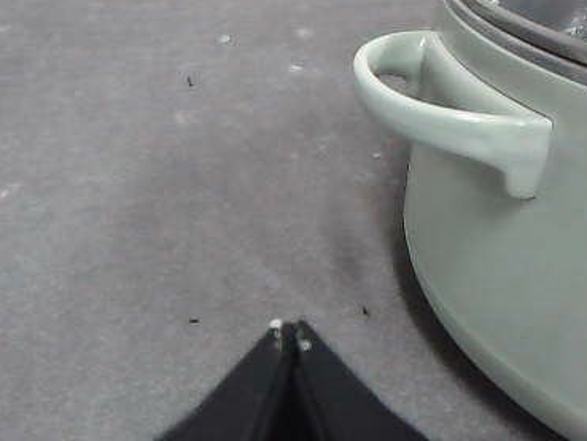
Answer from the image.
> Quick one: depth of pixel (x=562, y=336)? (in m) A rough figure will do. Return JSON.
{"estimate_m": 0.21}
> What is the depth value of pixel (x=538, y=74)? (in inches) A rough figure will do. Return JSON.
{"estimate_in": 8}
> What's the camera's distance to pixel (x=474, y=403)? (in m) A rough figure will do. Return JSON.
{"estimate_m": 0.27}
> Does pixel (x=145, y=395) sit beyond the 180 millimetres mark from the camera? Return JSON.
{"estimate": true}
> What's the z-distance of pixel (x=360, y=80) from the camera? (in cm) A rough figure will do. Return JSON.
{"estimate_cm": 21}
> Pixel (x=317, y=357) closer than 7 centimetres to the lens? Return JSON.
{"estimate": false}
